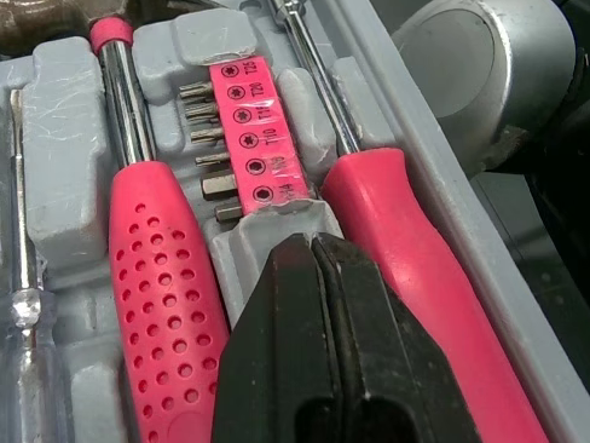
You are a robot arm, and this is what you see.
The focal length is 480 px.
Operator: am i right that the hammer located at (142, 272) is further from camera than the spot at pixel (508, 18)
Reply YES or NO.
Robot: NO.
Operator: am i right that the pink-handled screwdriver located at (415, 272) is further from camera than the spot at pixel (155, 32)
Reply YES or NO.
Robot: NO.
Operator: Distance of the pink bit holder located at (250, 128) from camera < 20 centimeters? Reply YES or NO.
Robot: YES.
Operator: In this image, is the spot at pixel (94, 397) over 7 centimeters away from the camera? Reply YES or NO.
Robot: YES.
Operator: Give me the depth of the spot at pixel (0, 294). Give it in cm. Round it.
Robot: 10
